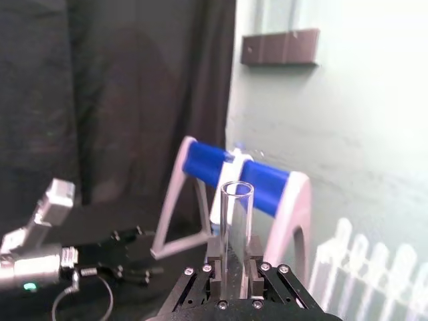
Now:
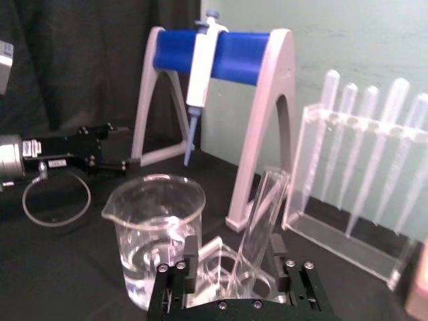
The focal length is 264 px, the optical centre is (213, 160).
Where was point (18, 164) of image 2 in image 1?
[56, 274]
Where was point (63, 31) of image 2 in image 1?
[108, 122]
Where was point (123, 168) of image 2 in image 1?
[146, 280]
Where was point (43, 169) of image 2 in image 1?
[76, 280]
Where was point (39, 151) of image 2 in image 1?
[75, 260]
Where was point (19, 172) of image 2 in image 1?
[55, 280]
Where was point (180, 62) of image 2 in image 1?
[207, 174]
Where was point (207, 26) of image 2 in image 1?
[233, 157]
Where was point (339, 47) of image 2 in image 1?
[356, 154]
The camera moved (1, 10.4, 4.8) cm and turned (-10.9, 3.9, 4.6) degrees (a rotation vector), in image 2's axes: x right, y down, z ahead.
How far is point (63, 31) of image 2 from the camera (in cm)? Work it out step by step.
Same point in image 1: (108, 122)
Lens distortion: small
With the camera's turn undone = (108, 122) rotated by (10.9, -3.9, -4.6) degrees = (76, 77)
Shift in y = 77 − 31 = 46 px
Pixels from centre = 77 − 160 = -83 px
Depth = (focal length × move down − pixels from centre × move ahead) ÷ shift = (264 × 10.4 − (-83) × 4.8) ÷ 46 = (2745.6 − (-398.4)) ÷ 46 = 3144 ÷ 46 = 68.3 cm
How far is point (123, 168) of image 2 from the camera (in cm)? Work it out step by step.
Same point in image 1: (146, 280)
Lens distortion: small
With the camera's turn undone = (146, 280) rotated by (10.9, -3.9, -4.6) degrees = (139, 230)
Shift in y = 230 − 168 = 62 px
Pixels from centre = 230 − 160 = 70 px
Depth = (focal length × move down − pixels from centre × move ahead) ÷ shift = (264 × 10.4 − 70 × 4.8) ÷ 62 = (2745.6 − 336) ÷ 62 = 2409.6 ÷ 62 = 38.9 cm
